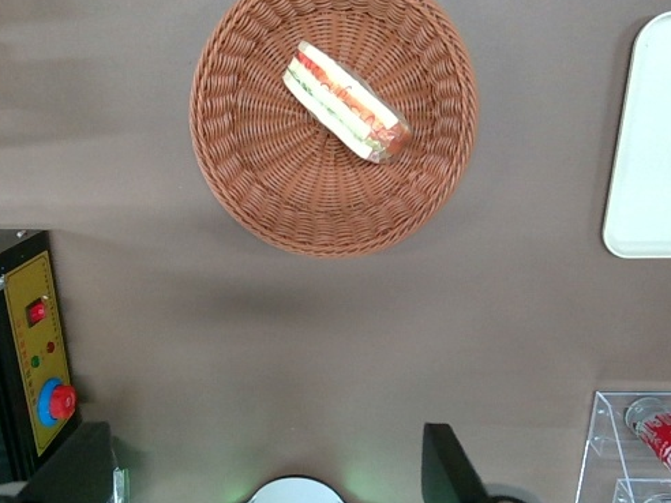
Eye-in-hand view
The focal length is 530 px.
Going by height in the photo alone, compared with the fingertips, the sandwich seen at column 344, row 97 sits higher.
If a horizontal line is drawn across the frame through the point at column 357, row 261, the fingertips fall below it.
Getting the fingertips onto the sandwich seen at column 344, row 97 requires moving 1.8 inches to the right, 5.8 inches up and 14.0 inches forward.
